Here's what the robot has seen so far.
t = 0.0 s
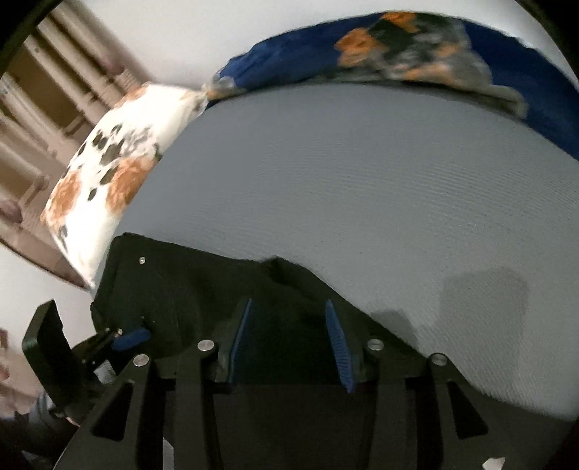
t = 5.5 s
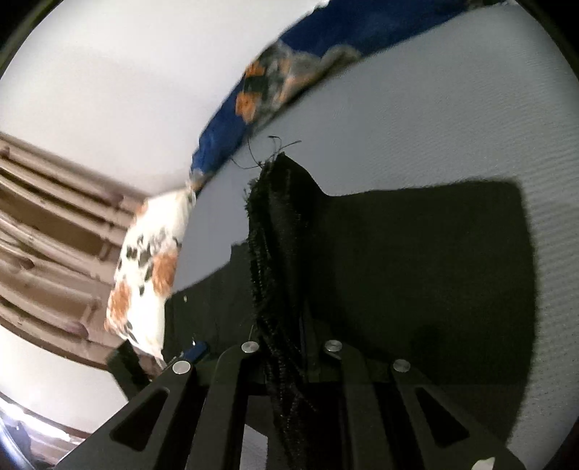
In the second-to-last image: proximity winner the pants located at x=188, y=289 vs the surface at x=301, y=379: The surface at x=301, y=379
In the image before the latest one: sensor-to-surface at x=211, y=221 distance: 26 cm
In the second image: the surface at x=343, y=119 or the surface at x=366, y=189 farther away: The surface at x=343, y=119
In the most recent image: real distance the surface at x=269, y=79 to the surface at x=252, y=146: 16 cm
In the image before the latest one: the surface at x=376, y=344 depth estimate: 8 cm
